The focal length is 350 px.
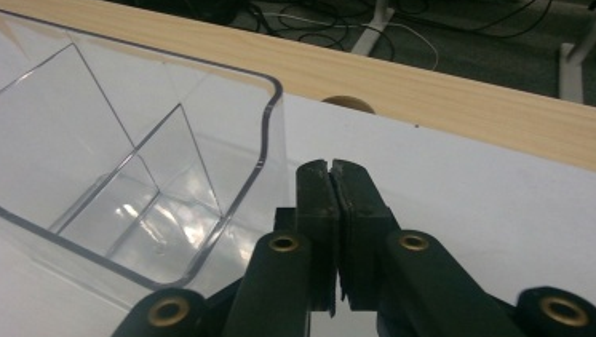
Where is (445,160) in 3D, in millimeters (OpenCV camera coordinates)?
(88, -5, 207)

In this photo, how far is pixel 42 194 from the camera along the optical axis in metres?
0.199

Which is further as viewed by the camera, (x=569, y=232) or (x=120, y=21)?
(x=120, y=21)

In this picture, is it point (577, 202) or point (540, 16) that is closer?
point (577, 202)

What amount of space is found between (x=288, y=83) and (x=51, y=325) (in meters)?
0.224

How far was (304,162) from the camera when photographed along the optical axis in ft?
0.688

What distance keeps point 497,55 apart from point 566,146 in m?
1.338

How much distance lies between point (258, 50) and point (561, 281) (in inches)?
11.10

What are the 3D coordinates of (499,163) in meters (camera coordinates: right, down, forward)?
(0.119, -0.003, 0.204)

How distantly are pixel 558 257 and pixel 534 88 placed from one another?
1.327m

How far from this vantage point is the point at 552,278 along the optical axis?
6.37 inches

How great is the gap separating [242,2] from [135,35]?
1417 mm

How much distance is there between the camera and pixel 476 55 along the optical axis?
136.3 centimetres

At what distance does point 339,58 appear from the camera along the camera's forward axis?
0.315 metres

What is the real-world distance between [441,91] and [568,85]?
1.246 m

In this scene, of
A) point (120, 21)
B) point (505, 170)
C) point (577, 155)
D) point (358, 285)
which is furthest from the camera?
point (120, 21)

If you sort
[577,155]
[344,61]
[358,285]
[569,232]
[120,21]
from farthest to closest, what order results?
[120,21]
[344,61]
[577,155]
[569,232]
[358,285]

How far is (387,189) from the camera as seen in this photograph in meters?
0.196

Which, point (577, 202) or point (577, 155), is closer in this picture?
point (577, 202)

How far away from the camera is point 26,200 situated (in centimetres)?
19.6

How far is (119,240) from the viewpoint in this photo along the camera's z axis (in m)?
0.180

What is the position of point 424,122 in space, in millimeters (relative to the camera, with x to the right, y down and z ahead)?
(96, -35, 263)

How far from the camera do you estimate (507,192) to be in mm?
192
